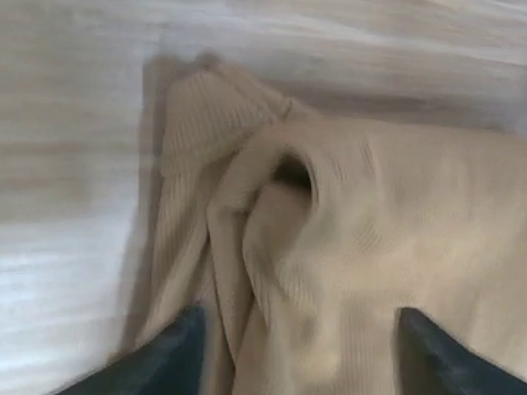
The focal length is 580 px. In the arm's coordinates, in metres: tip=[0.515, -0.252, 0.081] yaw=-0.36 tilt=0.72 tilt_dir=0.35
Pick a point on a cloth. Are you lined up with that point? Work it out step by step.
Cloth: pixel (306, 223)
Spot straight below the gripper: (261, 272)
Offset right in the image ~ 0.010 m
Offset up in the image ~ 0.017 m
Image right, in the arm's axes = (cos(yaw), sin(yaw)) = (cos(-0.36), sin(-0.36)) = (0.936, -0.352)
Image up, in the arm's axes = (-sin(yaw), cos(yaw)) = (0.352, 0.936)
Move = offset right * image right + offset up * image up = 0.010 * (0.936, -0.352) + 0.017 * (0.352, 0.936) = (0.015, 0.012) m
Target = tip + move = (0.515, -0.252) + (0.015, 0.012) = (0.530, -0.240) m
Length of the move = sqrt(0.015**2 + 0.012**2) = 0.019 m
Lined up (within 0.02 m)? 0.019 < 0.02, so yes
